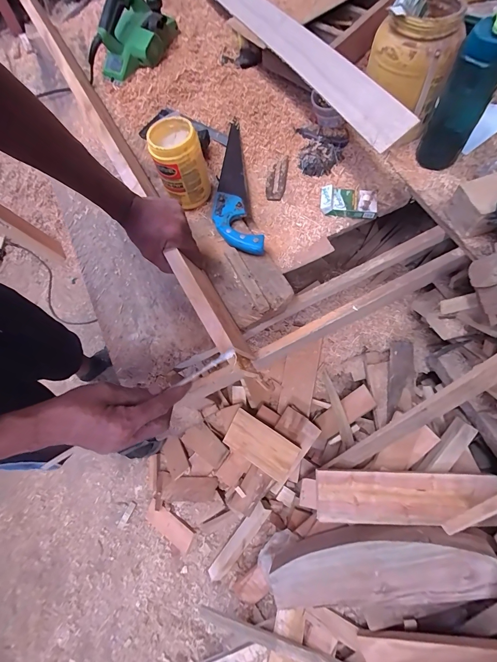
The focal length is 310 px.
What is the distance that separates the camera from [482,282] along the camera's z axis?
502mm

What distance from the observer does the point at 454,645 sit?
625mm

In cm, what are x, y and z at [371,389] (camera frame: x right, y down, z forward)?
(35.1, 16.6, 88.0)

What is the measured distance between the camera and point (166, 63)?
33.42 inches

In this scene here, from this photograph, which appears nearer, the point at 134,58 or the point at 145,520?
the point at 134,58

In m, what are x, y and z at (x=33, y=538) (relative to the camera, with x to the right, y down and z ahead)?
(-0.774, 0.748, 1.112)

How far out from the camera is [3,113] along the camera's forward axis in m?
0.363

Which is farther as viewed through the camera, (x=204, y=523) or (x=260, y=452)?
(x=204, y=523)

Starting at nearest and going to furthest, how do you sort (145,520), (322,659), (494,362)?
1. (494,362)
2. (322,659)
3. (145,520)

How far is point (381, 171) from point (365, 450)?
66.8 cm

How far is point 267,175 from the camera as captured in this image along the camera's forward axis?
28.55 inches

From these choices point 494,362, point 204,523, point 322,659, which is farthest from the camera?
point 204,523

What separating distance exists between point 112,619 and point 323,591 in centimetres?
75.4

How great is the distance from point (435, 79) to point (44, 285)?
5.480 feet

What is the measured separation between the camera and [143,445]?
1.162m

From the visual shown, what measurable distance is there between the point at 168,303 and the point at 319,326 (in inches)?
11.76

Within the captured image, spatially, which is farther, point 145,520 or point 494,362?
point 145,520

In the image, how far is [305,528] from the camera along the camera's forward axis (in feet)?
2.858

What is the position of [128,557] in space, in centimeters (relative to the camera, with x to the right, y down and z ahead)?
(-41.7, 78.8, 107.2)

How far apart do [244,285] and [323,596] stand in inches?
30.40

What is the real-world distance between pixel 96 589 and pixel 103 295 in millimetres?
1066

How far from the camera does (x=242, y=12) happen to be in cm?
76.0

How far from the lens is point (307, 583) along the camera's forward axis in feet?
2.468
